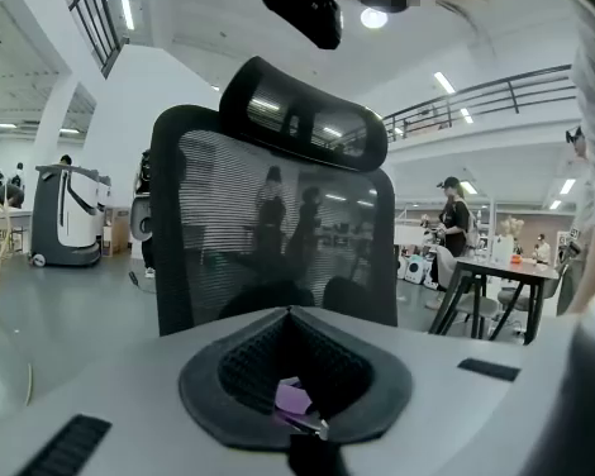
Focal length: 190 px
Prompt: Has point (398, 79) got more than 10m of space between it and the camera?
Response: No

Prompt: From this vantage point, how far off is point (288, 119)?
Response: 0.28m

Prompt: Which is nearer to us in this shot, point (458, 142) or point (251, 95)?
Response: Point (251, 95)

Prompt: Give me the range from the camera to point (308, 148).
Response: 0.32m

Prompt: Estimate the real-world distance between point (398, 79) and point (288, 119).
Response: 6.42m

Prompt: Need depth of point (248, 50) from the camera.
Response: 3.98m

